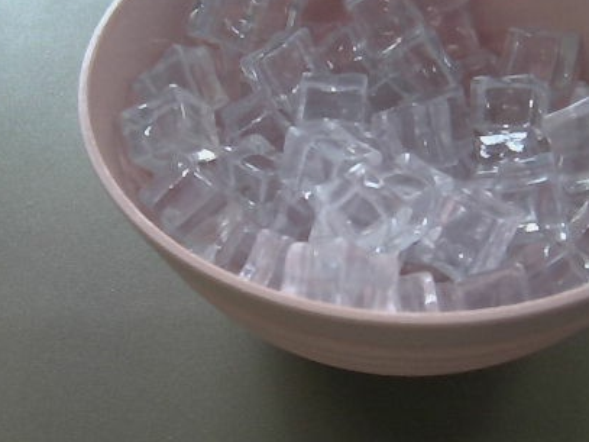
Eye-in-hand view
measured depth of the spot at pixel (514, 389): 9.3in
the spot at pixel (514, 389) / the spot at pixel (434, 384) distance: 1.1in
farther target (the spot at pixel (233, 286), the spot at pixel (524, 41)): The spot at pixel (524, 41)
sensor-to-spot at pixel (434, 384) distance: 9.5in
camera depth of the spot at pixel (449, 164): 9.6in
